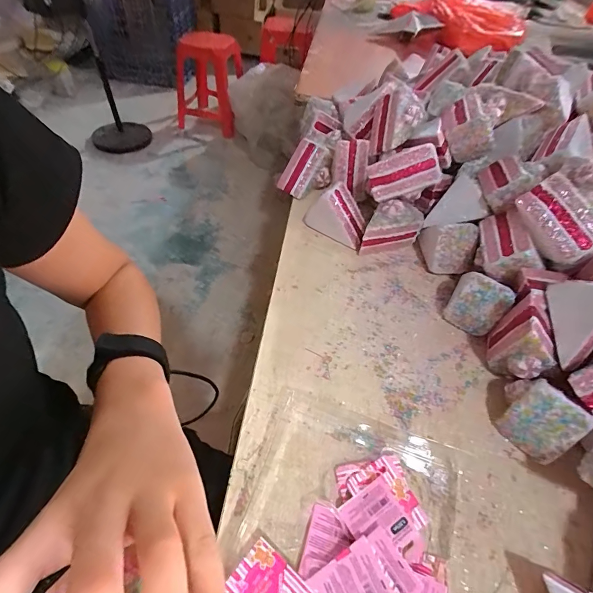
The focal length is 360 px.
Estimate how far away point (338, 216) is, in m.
0.471
